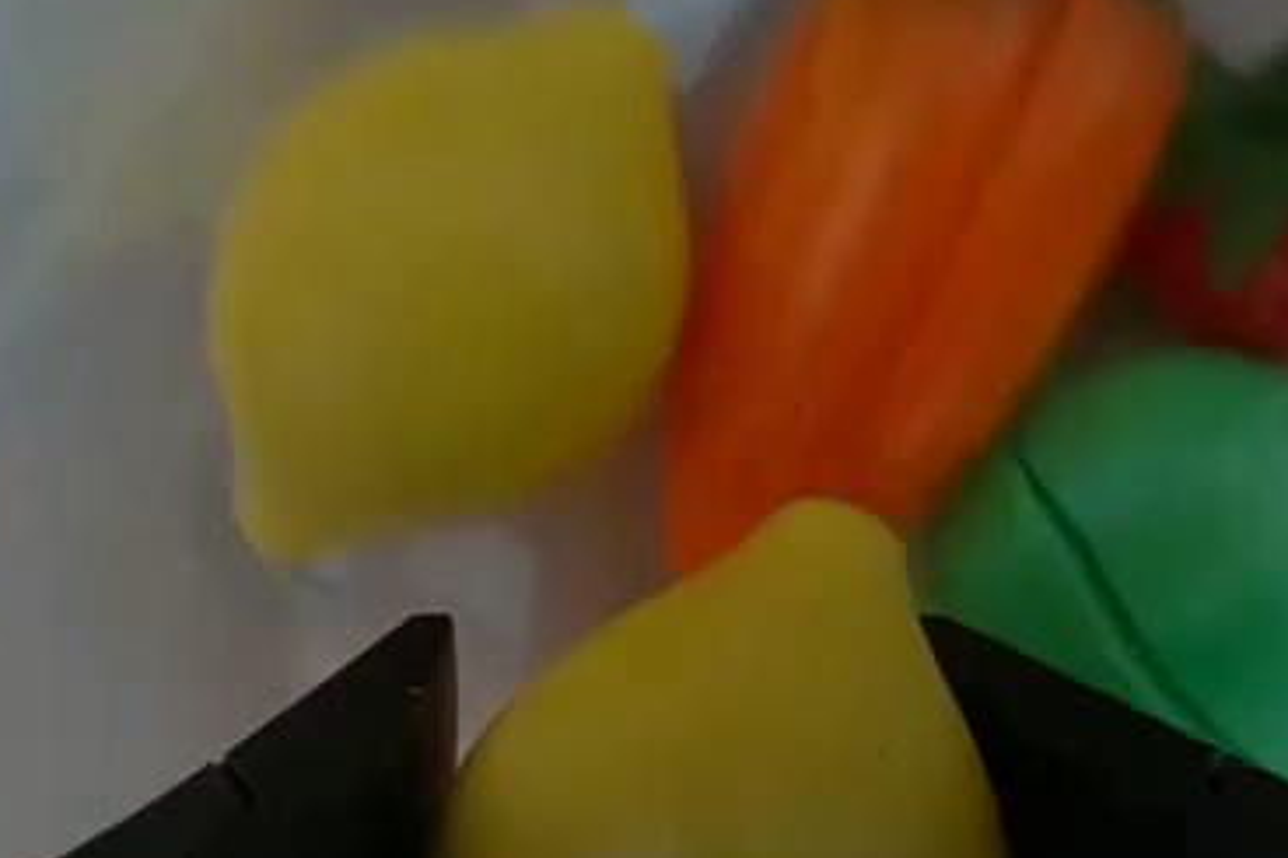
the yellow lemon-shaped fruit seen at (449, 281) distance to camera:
10 centimetres.
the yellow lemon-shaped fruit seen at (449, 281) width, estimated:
4 centimetres.
